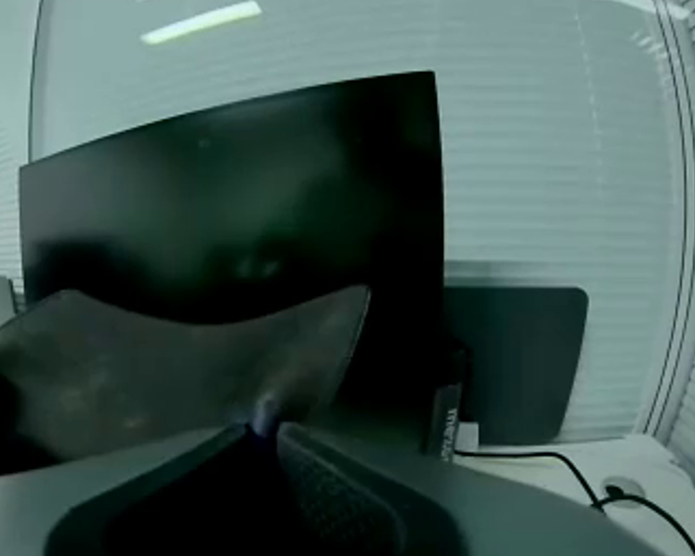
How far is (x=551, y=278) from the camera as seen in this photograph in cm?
45.2

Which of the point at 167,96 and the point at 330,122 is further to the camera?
the point at 167,96

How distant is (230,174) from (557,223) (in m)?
0.434

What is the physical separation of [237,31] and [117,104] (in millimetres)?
255

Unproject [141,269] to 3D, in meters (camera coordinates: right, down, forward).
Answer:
(-0.224, -0.009, 0.311)

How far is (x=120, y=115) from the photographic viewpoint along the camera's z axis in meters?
0.450

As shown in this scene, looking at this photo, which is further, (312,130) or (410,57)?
(410,57)

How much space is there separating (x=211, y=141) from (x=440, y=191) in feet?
0.697

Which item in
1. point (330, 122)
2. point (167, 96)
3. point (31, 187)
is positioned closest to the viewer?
point (330, 122)

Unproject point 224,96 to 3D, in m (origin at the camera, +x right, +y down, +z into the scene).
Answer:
(-0.179, -0.283, 0.435)

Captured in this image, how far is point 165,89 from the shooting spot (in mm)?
437

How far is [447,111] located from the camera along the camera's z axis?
42.8cm

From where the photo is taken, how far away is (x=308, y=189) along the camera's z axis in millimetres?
272

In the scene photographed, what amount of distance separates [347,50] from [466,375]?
45.1 centimetres

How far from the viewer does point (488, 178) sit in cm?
44.1

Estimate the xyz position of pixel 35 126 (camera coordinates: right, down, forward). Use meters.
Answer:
(-0.665, -0.344, 0.468)

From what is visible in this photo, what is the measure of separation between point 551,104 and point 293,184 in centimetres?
39.8

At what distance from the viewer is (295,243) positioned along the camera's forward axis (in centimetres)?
28.0

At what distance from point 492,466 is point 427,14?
64.2 centimetres

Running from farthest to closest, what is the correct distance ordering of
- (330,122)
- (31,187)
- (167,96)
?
1. (167,96)
2. (31,187)
3. (330,122)

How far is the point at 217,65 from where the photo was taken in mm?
427

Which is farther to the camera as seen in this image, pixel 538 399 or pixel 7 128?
pixel 7 128

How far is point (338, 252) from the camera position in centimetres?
27.5
